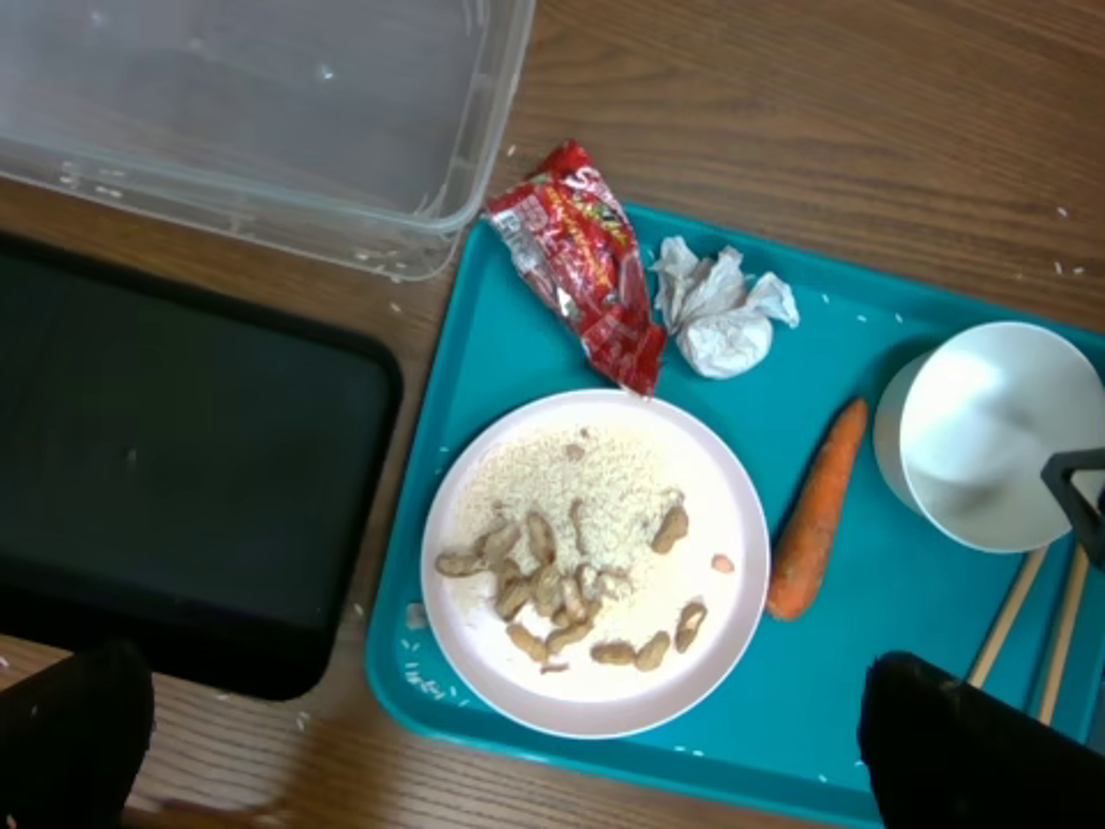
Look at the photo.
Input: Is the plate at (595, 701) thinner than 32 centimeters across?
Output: yes
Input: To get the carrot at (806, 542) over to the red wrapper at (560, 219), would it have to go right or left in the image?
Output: left
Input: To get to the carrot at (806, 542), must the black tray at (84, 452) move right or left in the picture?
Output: right
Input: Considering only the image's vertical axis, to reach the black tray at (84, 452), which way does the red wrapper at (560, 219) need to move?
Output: down
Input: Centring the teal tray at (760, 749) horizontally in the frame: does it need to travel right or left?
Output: left
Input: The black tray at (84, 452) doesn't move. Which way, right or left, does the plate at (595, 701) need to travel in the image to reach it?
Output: left
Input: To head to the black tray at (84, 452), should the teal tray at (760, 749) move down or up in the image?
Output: up
